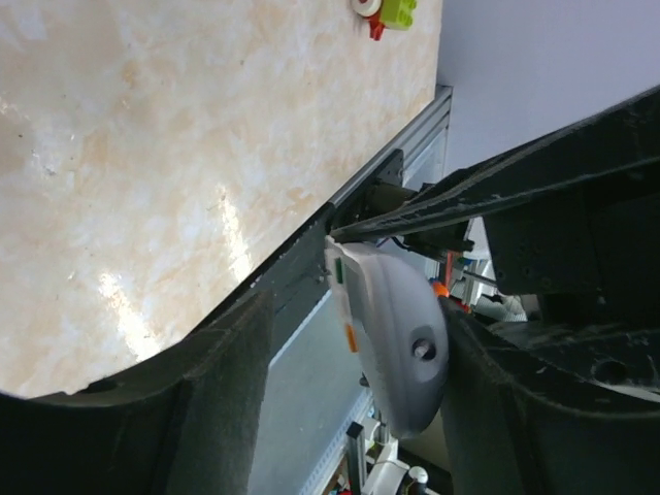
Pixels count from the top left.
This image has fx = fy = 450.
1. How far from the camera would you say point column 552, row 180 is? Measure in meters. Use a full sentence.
The camera is separated from point column 552, row 180 by 0.137 m.
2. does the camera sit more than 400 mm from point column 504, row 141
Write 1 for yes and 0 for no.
1
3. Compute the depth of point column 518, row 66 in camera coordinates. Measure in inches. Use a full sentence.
The distance from the camera to point column 518, row 66 is 27.2 in.
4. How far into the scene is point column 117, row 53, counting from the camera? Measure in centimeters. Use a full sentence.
The z-distance from the camera to point column 117, row 53 is 25.2 cm.
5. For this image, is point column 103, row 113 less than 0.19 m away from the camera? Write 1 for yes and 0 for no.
0
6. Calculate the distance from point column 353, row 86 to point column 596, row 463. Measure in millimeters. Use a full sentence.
The estimated distance from point column 596, row 463 to point column 353, row 86 is 481 mm.
